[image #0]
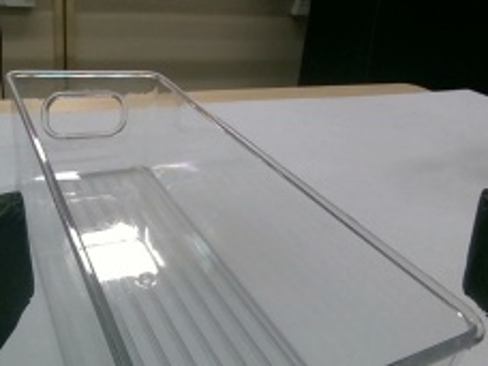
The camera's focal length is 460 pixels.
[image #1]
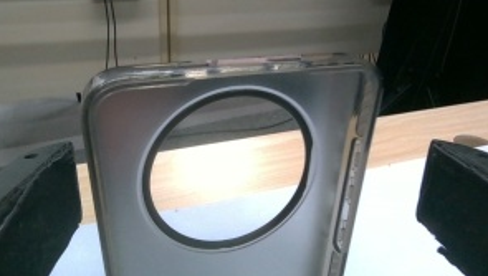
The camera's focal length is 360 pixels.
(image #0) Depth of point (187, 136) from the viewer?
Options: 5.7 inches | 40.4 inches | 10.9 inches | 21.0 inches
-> 10.9 inches
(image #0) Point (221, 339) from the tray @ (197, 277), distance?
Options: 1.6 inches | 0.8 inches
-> 1.6 inches
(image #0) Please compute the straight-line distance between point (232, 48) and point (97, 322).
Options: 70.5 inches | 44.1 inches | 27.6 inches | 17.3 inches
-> 70.5 inches
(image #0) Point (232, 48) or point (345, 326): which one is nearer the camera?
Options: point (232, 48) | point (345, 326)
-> point (345, 326)
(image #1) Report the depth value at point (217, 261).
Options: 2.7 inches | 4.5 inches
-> 4.5 inches
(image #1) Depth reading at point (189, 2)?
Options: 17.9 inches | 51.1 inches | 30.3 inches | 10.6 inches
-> 51.1 inches
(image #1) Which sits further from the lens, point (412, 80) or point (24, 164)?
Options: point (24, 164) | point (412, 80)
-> point (412, 80)
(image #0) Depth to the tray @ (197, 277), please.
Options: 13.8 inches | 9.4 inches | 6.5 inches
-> 9.4 inches
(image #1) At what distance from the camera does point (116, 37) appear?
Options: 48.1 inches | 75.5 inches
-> 48.1 inches
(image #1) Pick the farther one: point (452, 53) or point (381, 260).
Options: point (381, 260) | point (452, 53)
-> point (452, 53)
